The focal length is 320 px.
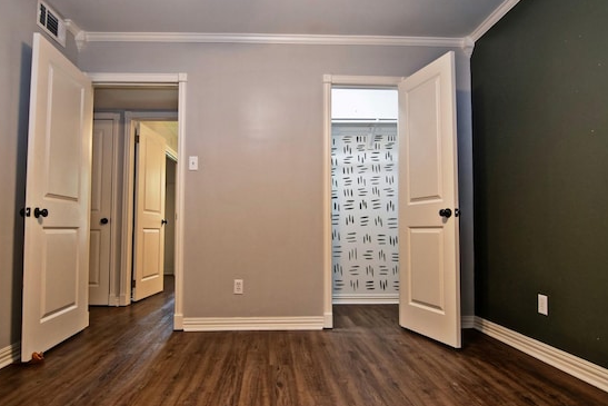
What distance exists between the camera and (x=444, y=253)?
224 centimetres

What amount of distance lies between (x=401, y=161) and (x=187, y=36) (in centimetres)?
197

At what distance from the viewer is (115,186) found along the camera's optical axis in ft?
10.9

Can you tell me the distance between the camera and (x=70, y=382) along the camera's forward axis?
1.52 m

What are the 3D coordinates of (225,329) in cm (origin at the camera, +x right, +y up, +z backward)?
(-61, -97, -241)

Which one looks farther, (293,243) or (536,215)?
(293,243)

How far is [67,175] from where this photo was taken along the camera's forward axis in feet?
6.95

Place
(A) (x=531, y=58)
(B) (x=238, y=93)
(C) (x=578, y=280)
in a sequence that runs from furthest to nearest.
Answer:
(B) (x=238, y=93)
(A) (x=531, y=58)
(C) (x=578, y=280)

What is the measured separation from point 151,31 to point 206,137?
92 centimetres

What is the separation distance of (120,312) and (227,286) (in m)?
1.29

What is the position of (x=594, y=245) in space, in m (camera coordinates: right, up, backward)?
(1.47, -0.22, -1.73)

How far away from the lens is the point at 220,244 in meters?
2.48

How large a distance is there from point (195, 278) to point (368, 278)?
1.94 m

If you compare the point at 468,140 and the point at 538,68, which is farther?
the point at 468,140

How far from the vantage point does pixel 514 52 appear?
2.31 metres

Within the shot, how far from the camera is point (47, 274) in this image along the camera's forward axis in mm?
1896

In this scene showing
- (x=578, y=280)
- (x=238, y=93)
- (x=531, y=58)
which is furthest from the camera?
(x=238, y=93)

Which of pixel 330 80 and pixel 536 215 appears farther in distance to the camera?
pixel 330 80

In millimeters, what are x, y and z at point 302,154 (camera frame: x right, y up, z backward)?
(-16, 386, -2605)

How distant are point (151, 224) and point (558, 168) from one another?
3.67m

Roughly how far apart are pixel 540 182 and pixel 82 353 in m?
2.98

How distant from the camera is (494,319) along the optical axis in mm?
2411

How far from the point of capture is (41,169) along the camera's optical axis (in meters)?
1.87
